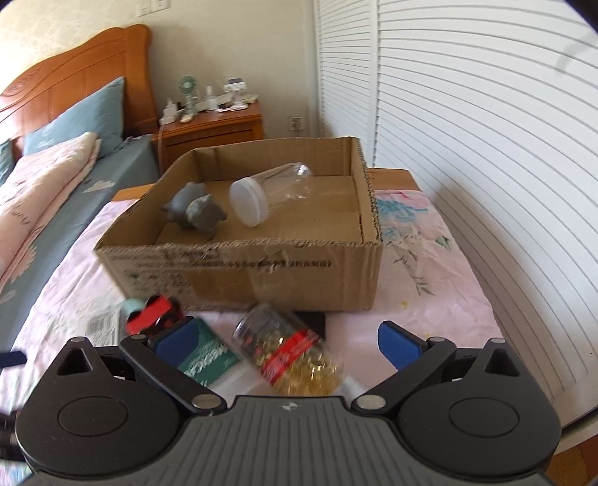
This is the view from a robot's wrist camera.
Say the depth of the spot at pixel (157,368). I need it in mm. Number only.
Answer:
68
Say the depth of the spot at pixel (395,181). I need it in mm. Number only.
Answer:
409
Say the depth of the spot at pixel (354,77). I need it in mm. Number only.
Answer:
799
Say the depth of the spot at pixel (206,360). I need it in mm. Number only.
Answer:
168
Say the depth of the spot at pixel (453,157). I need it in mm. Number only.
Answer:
410
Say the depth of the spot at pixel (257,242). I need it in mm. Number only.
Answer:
188
